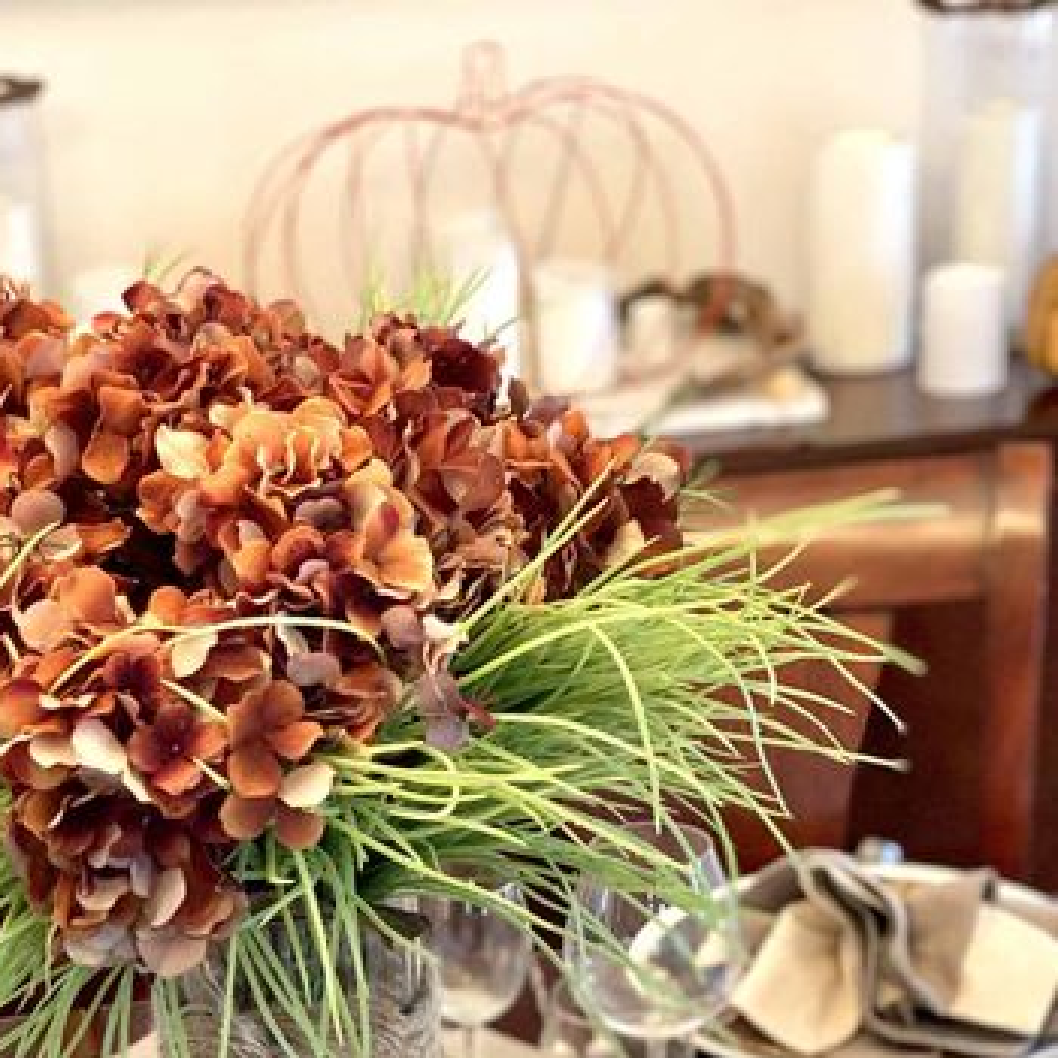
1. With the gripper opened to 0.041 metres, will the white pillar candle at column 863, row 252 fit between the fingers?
no
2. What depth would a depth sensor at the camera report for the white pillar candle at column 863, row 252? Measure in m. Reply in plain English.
The white pillar candle at column 863, row 252 is at a depth of 3.39 metres.
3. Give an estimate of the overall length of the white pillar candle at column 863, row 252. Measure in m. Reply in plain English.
The maximum extent of the white pillar candle at column 863, row 252 is roughly 0.21 metres.
